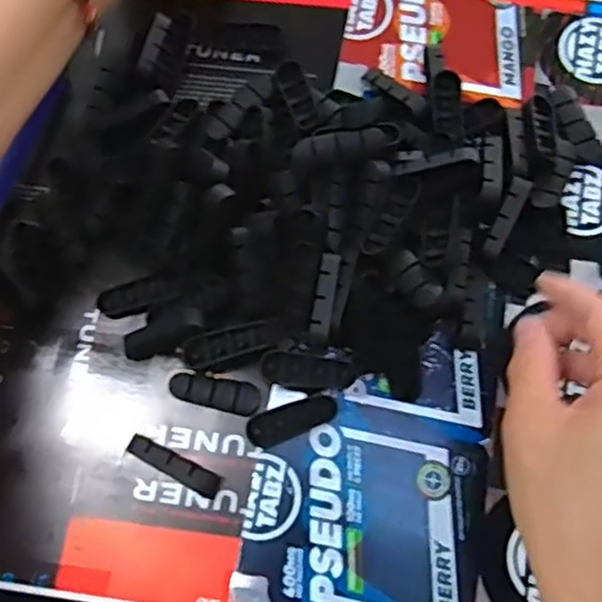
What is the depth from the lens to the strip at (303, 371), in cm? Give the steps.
Opposite edges: (260, 365), (356, 377)
True size across the line of sight ≈ 4.9 cm
Size in the image = √((356 - 260)² + (377 - 365)²) = 97 px
Focal length ≈ 690 px
Depth = focal length · true size / size in the image = 690 · 4.9 / 97 = 34.9 cm
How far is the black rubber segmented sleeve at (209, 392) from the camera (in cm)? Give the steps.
Opposite edges: (168, 384), (261, 402)
True size across the line of sight ≈ 4.9 cm
Size in the image = √((261 - 168)² + (402 - 384)²) = 95 px
Depth = focal length · true size / size in the image = 690 · 4.9 / 95 = 35.6 cm
